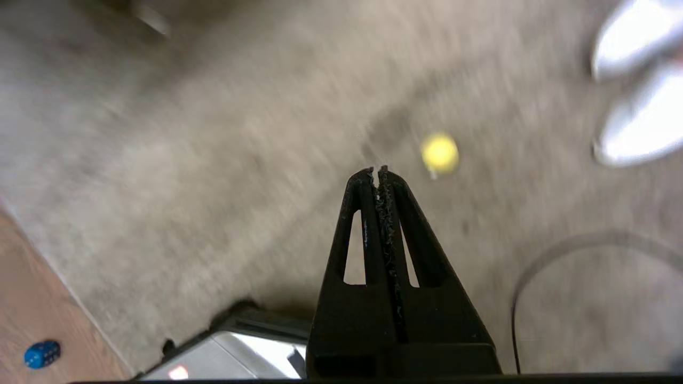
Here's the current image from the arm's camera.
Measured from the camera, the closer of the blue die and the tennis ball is the tennis ball.
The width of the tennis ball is 64 mm.
